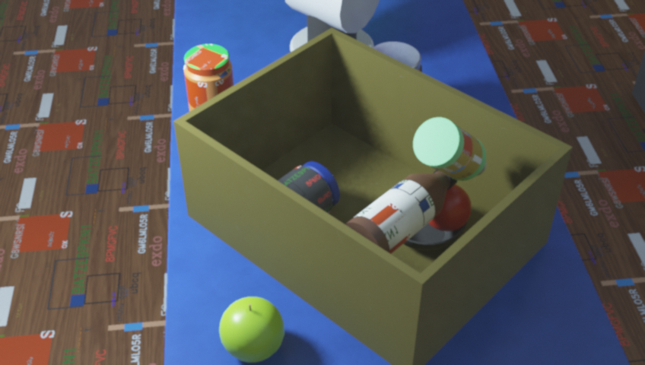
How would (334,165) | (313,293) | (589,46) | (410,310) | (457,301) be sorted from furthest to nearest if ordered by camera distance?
(589,46) → (334,165) → (313,293) → (457,301) → (410,310)

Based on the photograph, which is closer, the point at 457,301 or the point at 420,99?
the point at 457,301

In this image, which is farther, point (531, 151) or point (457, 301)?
point (531, 151)

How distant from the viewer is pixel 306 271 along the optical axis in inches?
40.53

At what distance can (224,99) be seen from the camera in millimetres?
1110

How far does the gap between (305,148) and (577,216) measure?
107.0 centimetres

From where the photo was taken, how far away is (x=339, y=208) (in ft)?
3.910

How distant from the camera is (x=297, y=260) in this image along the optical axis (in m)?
1.030

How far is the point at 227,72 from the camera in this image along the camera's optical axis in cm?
122.9

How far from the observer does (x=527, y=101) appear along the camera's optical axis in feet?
8.086

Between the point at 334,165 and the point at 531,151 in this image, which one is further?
the point at 334,165

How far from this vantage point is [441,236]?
1.146 m

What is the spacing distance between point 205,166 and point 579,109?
1643mm

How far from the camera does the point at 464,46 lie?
4.921 feet

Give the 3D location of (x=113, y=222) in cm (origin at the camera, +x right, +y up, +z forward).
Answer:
(-52.2, -10.0, 209.9)

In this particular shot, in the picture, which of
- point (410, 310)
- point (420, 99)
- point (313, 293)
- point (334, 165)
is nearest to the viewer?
point (410, 310)

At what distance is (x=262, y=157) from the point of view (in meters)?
1.237

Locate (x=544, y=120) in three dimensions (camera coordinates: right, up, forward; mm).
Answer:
(635, 177, 2399)

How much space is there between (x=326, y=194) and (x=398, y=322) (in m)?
0.249

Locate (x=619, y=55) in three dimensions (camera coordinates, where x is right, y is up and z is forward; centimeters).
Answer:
(93.4, 40.1, 264.2)

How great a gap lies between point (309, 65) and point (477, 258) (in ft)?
1.350

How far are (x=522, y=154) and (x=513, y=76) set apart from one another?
1.537 meters

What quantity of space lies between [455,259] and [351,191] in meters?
0.332
